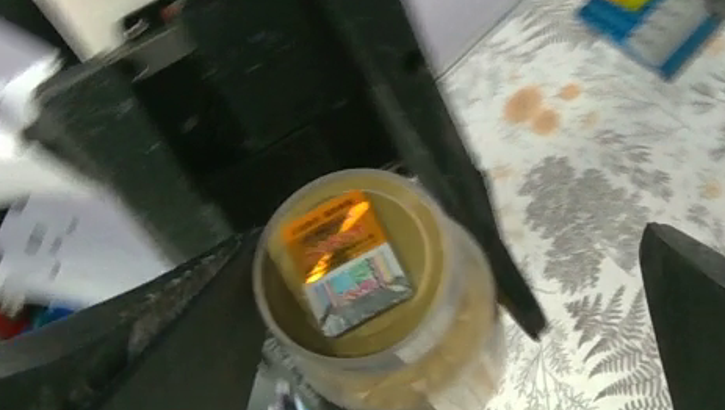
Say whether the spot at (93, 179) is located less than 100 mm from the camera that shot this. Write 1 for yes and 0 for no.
0
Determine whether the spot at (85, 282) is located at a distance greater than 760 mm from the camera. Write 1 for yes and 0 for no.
0
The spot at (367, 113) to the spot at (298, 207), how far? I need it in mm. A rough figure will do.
Approximately 85 mm
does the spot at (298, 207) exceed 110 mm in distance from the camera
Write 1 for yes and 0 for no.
1
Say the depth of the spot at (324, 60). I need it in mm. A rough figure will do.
Approximately 205 mm
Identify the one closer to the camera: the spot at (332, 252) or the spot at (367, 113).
The spot at (332, 252)
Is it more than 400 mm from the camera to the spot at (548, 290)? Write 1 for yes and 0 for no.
1
